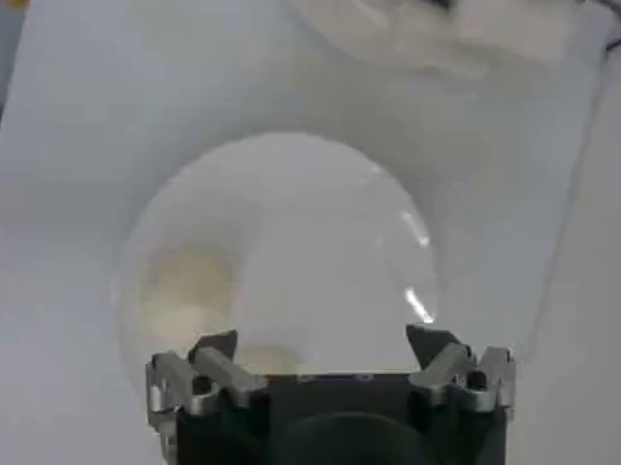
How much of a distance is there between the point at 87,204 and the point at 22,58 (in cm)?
12.4

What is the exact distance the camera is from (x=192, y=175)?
0.357 meters

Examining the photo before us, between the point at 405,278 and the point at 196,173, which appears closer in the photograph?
the point at 196,173

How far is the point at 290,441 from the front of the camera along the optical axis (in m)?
0.108

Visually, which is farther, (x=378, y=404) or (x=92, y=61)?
(x=92, y=61)

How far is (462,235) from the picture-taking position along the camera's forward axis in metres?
0.463

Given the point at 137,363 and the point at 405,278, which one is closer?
the point at 137,363

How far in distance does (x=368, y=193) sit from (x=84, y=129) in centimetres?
26.0

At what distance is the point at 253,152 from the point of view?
0.371 meters

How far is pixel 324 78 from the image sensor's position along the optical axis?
1.320 feet

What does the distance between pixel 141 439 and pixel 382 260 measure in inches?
11.22

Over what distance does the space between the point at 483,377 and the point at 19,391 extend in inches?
14.70

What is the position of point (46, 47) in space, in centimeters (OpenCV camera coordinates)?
(-21.4, -15.0, 33.0)

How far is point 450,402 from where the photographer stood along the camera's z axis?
12.8 cm

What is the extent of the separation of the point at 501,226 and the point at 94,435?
0.469 metres

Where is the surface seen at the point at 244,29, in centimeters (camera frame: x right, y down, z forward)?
(-6.0, -18.5, 37.7)

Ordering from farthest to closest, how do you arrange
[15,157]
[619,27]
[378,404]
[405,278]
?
[619,27] > [405,278] > [15,157] > [378,404]

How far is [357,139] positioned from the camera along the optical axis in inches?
16.38

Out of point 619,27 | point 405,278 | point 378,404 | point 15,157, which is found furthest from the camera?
point 619,27

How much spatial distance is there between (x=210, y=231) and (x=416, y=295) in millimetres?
226

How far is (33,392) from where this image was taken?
340mm

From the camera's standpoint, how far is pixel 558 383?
50.3 cm

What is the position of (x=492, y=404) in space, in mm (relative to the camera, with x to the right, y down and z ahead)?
(55, 52, 123)
